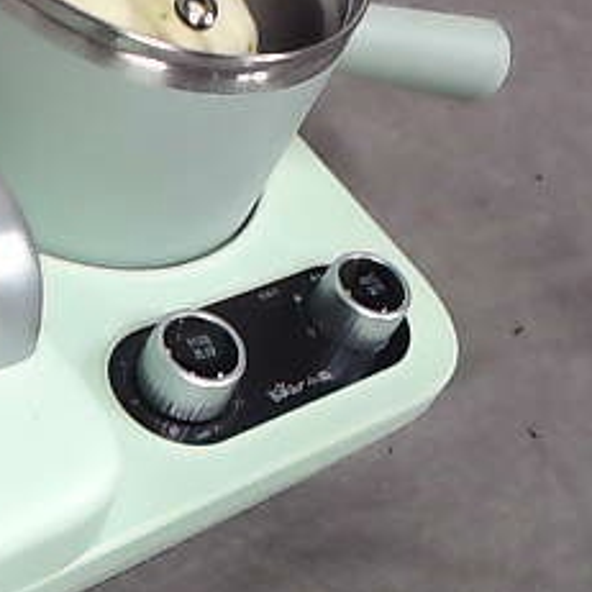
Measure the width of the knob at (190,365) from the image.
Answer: 3.2 centimeters
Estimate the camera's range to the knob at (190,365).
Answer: 37.6 centimeters
